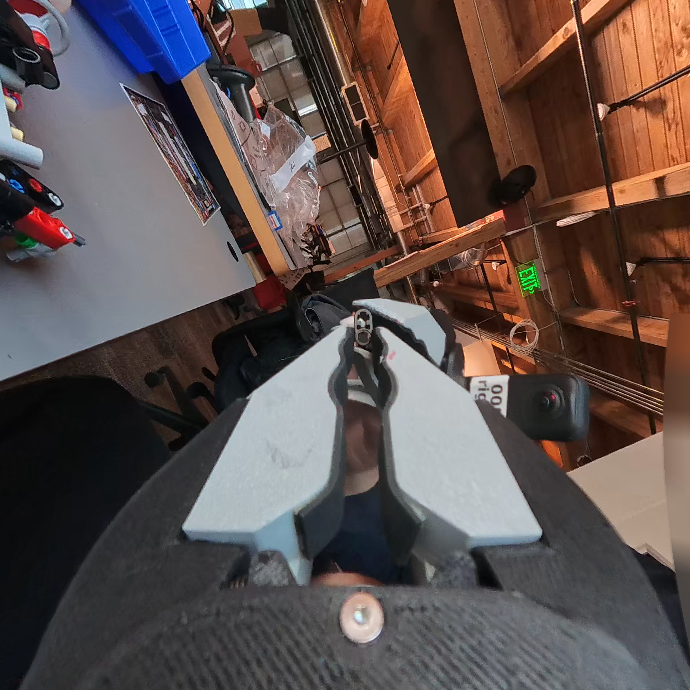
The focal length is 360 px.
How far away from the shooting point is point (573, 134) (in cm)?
337.0

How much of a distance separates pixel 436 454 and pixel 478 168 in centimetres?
451.0

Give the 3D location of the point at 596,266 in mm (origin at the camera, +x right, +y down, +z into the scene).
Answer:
(2669, -810, 3705)

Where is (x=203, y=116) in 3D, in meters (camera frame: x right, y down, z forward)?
(-0.228, -0.375, 0.641)

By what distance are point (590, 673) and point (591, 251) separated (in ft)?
15.006

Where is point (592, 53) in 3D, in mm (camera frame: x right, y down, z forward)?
(1991, -2294, 2894)

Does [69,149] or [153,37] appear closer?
[69,149]

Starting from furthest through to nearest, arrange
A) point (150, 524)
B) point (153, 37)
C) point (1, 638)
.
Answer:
1. point (153, 37)
2. point (1, 638)
3. point (150, 524)

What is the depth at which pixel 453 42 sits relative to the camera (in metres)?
3.682

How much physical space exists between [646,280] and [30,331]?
4249mm

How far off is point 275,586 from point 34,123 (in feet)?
0.958

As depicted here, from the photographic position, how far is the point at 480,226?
4106 mm

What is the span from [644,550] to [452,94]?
167.22 inches

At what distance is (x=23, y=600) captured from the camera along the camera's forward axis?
0.751 feet

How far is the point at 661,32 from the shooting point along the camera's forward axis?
7.800 ft

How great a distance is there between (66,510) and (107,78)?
412mm

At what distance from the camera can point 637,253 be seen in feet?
10.394

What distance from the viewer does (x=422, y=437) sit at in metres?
0.081

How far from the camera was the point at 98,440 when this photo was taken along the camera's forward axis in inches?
12.44

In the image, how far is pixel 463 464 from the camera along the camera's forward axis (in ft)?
0.244

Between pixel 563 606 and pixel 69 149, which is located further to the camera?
pixel 69 149

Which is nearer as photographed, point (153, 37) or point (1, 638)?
point (1, 638)

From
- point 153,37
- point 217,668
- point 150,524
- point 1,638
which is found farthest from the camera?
point 153,37
